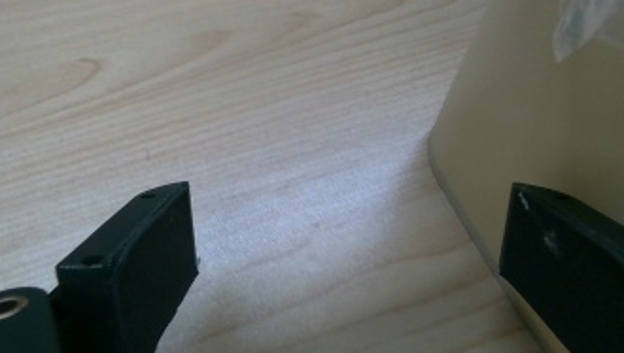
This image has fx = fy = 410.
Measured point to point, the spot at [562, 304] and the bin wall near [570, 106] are 3.8 cm apart.
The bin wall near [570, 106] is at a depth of 8.1 cm.
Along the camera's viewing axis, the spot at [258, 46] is 16.6 cm out.
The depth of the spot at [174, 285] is 8.2 cm.
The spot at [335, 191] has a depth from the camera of 13.7 cm.
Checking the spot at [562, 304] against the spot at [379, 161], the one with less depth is the spot at [562, 304].
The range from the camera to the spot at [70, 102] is 14.6 cm.
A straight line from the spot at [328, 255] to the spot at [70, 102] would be 10.6 cm long.
